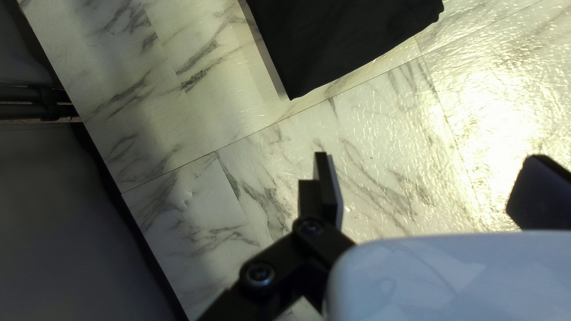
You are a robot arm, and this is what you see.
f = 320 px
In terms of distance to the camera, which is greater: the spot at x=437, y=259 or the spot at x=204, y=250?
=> the spot at x=204, y=250
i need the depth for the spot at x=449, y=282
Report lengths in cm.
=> roughly 7.1 cm
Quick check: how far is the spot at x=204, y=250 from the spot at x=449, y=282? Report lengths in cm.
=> roughly 45.1 cm
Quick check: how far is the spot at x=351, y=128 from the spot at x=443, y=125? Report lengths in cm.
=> roughly 12.0 cm
